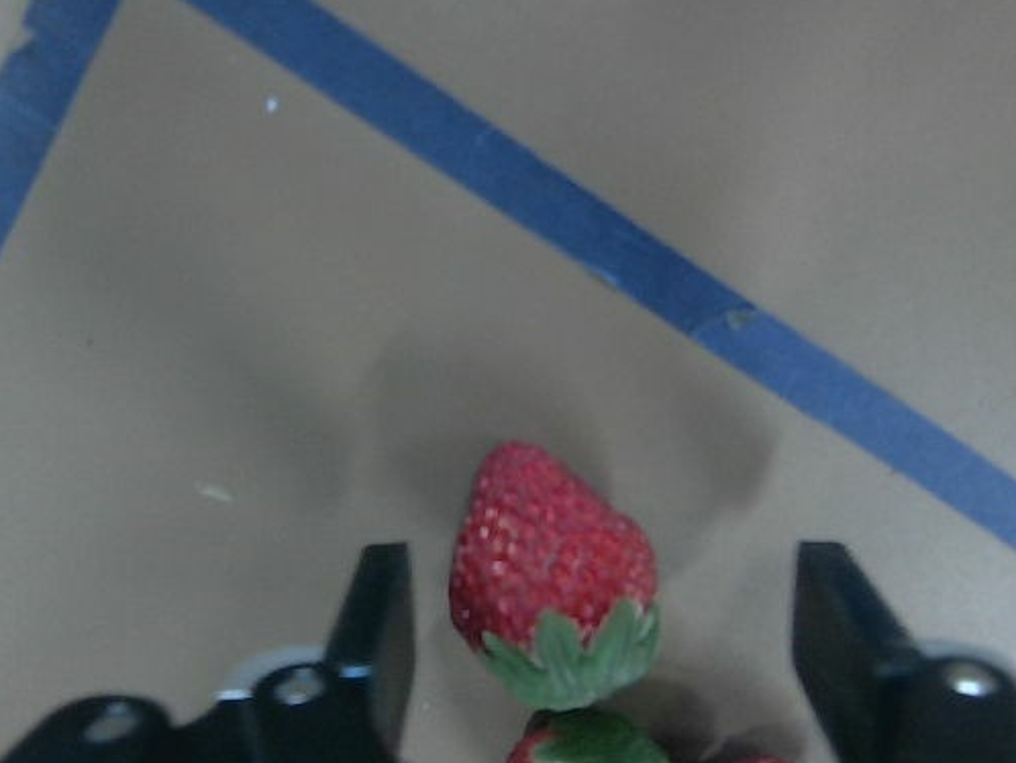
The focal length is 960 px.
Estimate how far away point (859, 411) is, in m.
0.149
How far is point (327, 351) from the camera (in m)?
0.146
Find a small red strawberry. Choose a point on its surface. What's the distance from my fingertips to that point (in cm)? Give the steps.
Where the fingertips would meet: at (603, 592), depth ≈ 15.9 cm
Small red strawberry: at (551, 576), depth ≈ 14.0 cm
Ahead = object depth − fingertip depth = 14.0 − 15.9 = -1.9 cm
Right of the fingertips ≈ -0.9 cm
Down from the fingertips ≈ -0.7 cm
Total distance = √(ahead² + right² + down²) = √((-1.9)² + (-0.9)² + (-0.7)²) = 2.2 cm
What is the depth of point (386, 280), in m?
0.141
